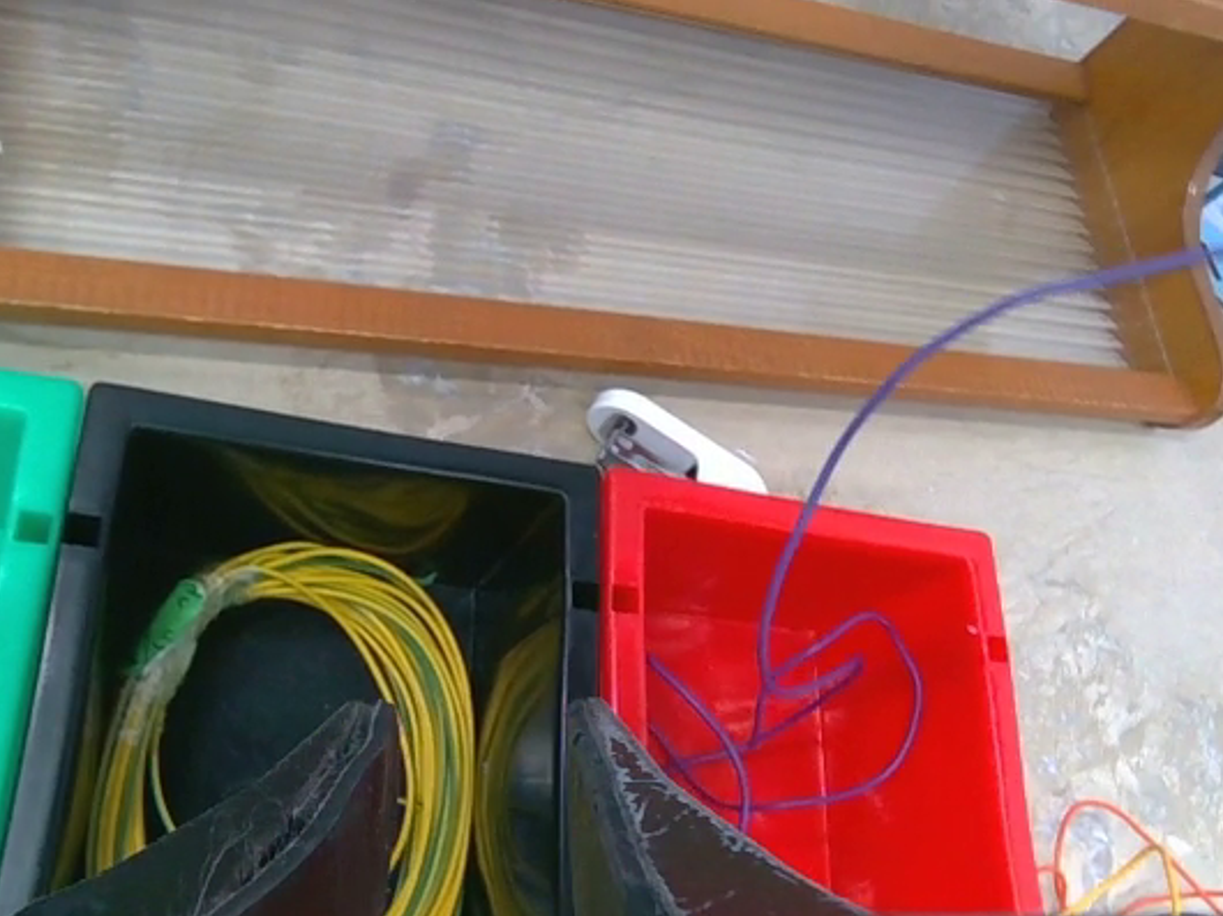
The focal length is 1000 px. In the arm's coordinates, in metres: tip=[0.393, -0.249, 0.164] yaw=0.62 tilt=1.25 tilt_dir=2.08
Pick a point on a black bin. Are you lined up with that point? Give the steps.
Black bin: pixel (208, 478)
Where the gripper would land if lowered straight down: (341, 840)
Error right in the picture ≈ -0.045 m
Error up in the picture ≈ 0.074 m
Picture right, in the arm's axes = (cos(yaw), sin(yaw)) = (cos(0.62), sin(0.62)) = (0.814, 0.581)
Picture up, in the arm's axes = (-sin(yaw), cos(yaw)) = (-0.581, 0.814)
Move = error right * picture right + error up * picture up = -0.045 * (0.814, 0.581) + 0.074 * (-0.581, 0.814) = (-0.080, 0.034) m
Target = tip + move = (0.393, -0.249) + (-0.080, 0.034) = (0.313, -0.215) m
Distance to move = sqrt((-0.080)^2 + 0.034^2) = 0.087 m
Lined up (within 0.02 m)? 0.087 >= 0.02, so no
